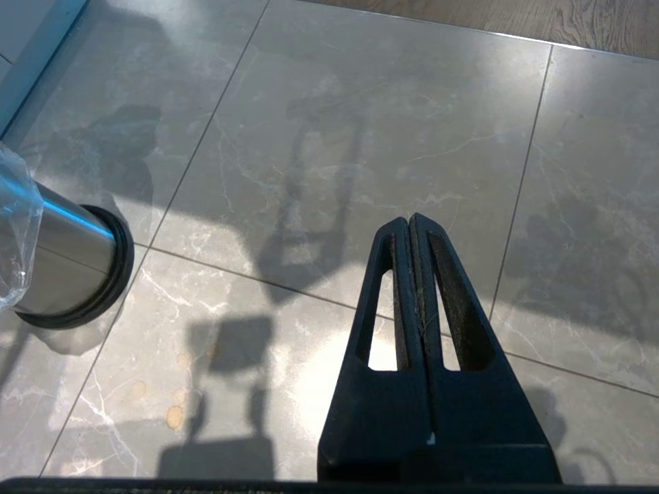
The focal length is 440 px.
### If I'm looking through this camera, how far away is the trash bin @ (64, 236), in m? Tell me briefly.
0.683 m from the camera.

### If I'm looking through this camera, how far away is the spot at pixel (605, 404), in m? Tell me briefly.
0.583 m from the camera.

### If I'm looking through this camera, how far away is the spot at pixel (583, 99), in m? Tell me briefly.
0.740 m from the camera.

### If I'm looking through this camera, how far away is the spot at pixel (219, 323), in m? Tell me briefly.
0.739 m from the camera.

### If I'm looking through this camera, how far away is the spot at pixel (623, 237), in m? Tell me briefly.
0.649 m from the camera.

